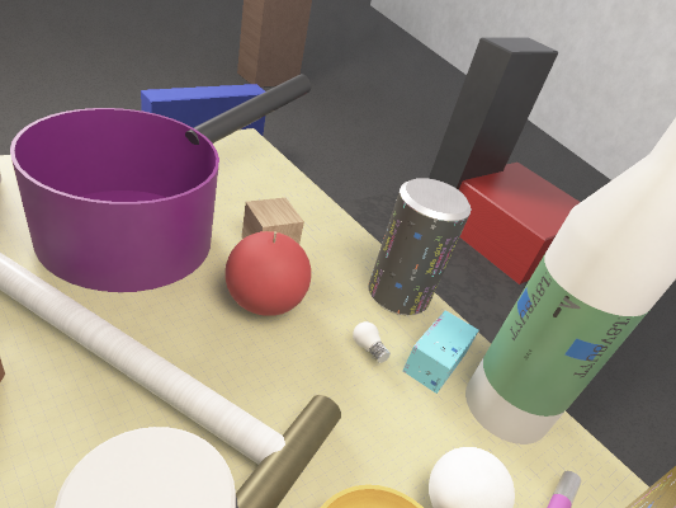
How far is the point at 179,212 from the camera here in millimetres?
440

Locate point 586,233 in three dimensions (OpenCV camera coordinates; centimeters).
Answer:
(15.5, -1.3, 32.8)

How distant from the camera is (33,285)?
41.3 centimetres

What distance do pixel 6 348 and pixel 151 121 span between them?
26.0cm

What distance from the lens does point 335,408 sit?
0.38 m

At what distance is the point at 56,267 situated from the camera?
0.45 meters

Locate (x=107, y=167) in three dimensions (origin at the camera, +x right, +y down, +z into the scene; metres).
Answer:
(-0.243, -0.091, 0.554)

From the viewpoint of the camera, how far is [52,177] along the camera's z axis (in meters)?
0.51

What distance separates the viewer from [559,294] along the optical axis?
1.139ft

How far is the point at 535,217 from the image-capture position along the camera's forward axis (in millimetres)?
1525

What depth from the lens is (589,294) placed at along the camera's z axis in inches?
13.09

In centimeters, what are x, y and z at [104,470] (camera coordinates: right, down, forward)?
(-9.9, 9.2, 21.4)

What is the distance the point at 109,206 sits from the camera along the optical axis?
1.326 feet
